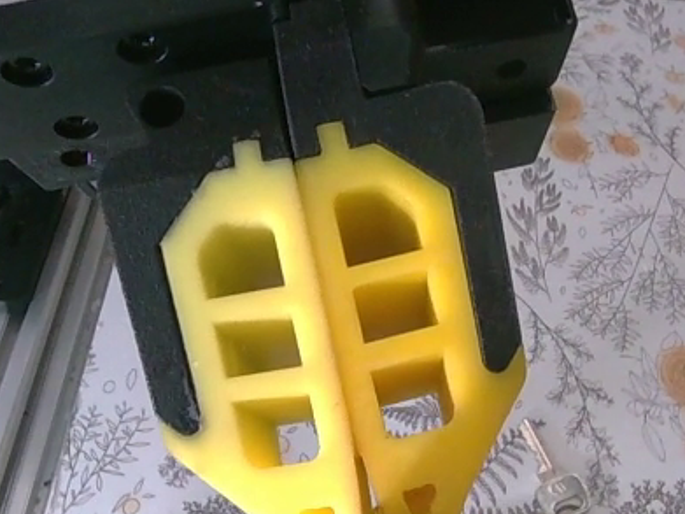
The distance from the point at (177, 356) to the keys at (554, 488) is 27 cm.
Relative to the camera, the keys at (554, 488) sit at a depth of 32 cm.
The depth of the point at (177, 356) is 9 cm.
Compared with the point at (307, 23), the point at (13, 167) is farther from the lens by 29 cm.
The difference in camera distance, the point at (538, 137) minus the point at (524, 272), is -25 cm.
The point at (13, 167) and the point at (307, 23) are 34 cm apart.
